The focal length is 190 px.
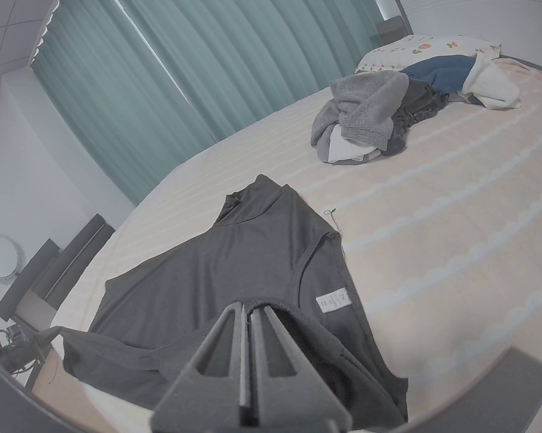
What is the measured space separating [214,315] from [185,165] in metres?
1.316

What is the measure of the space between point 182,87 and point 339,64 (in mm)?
1276

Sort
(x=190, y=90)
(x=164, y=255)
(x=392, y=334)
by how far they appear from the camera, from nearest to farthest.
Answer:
(x=392, y=334)
(x=164, y=255)
(x=190, y=90)

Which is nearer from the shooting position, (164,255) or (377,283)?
(377,283)

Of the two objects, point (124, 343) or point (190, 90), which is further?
point (190, 90)

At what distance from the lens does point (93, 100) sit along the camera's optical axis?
1.258 metres

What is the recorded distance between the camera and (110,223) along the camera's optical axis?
6.224 feet

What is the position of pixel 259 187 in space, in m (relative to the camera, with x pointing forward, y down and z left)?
(0.418, -0.063, 0.024)

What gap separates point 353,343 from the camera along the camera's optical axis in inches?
5.74

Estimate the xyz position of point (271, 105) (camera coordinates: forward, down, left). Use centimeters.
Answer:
(138.2, -87.9, -2.6)

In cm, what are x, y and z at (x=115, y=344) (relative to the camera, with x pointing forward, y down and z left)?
(22.1, 22.4, 25.2)

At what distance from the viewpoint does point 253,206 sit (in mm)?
382

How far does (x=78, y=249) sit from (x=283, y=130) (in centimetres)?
239.3

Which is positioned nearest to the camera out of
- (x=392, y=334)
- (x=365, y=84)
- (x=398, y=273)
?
(x=392, y=334)

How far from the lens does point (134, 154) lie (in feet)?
5.669

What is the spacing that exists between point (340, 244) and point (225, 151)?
0.853 metres

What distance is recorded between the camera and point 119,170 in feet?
6.157

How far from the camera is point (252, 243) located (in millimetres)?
306

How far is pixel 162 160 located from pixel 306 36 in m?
1.767

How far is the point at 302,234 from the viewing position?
0.869 ft

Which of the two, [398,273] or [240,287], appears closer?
[398,273]

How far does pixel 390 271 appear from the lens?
18.3 centimetres

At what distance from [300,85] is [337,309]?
5.084 ft
